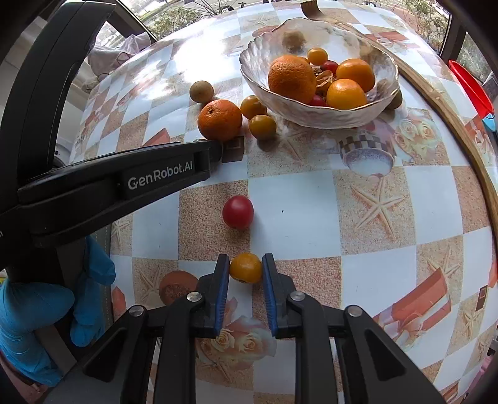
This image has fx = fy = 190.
How far should the red tomato @ x=237, y=209 move left/right, up/down and forward/back, in the camera's frame, to reach where the yellow-orange tomato @ x=246, y=269 is?
Options: right by 0.6cm; up by 3.8cm; back by 1.3cm | right by 0.6cm; down by 3.8cm; back by 1.3cm
right by 0.6cm; down by 3.8cm; back by 1.3cm
With fingers that open to 0.91cm, is the red tomato @ x=237, y=209 too wide for the gripper to close around it?
Options: Yes | No
Yes
